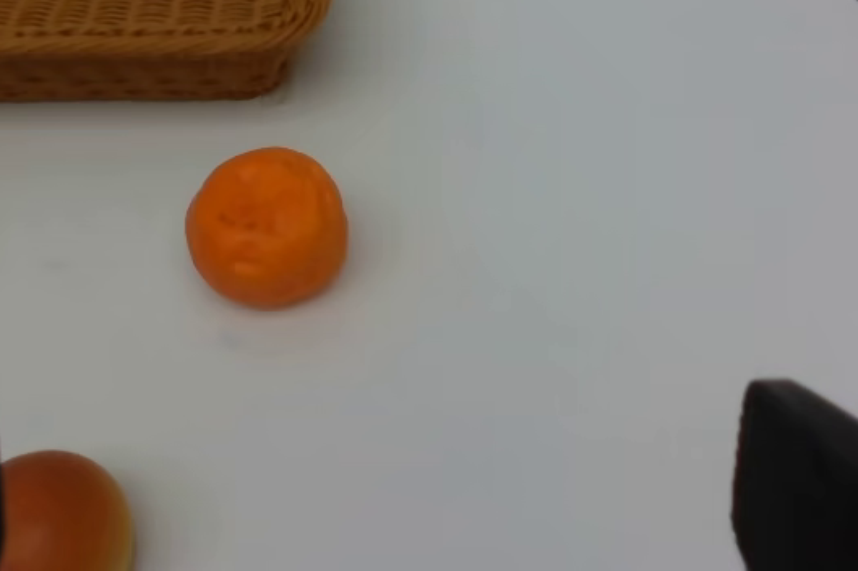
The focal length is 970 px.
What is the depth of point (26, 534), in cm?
32.4
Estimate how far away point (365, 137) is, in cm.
52.4
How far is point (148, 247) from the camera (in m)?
0.483
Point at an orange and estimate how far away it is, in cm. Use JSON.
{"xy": [266, 226], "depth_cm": 41.9}
